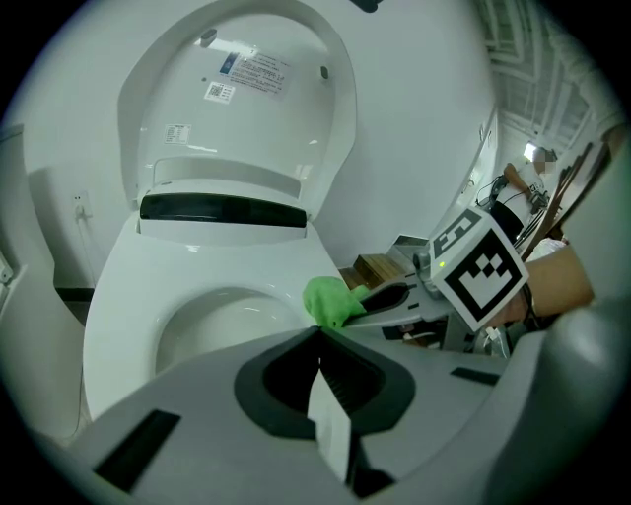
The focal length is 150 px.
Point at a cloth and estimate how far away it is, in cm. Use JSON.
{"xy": [328, 300], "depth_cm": 16.4}
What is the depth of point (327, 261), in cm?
29.3
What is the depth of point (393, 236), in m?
1.030
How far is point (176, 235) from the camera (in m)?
0.175
